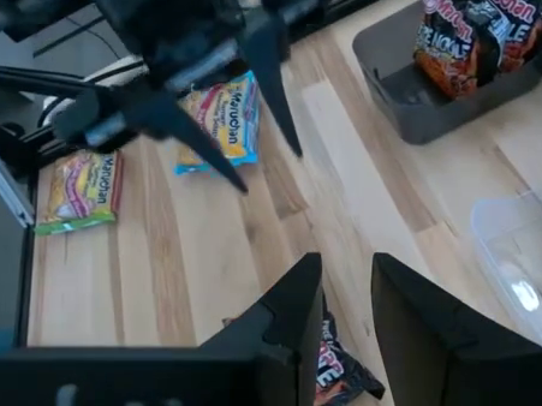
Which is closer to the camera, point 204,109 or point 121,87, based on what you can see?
point 121,87

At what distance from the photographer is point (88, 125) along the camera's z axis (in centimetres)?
23.3

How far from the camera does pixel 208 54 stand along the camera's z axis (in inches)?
9.65

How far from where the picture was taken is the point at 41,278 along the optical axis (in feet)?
1.88

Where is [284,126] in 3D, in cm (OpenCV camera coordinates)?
(0.9, -4.8, 24.6)

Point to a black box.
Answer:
[427,100]

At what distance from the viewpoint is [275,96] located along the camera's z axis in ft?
0.80

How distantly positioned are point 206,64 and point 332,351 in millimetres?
249

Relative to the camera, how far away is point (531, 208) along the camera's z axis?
36.5 centimetres

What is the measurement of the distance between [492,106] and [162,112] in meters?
0.37

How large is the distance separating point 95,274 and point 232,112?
0.28 meters

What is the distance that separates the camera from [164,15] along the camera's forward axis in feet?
0.75

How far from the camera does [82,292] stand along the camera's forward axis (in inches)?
21.00

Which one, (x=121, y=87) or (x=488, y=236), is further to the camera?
(x=488, y=236)

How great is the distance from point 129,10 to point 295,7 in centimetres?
9.5

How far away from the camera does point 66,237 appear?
594 mm

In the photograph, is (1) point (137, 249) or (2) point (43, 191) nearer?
(1) point (137, 249)

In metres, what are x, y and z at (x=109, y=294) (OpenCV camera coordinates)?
(-0.202, 0.117, 0.515)
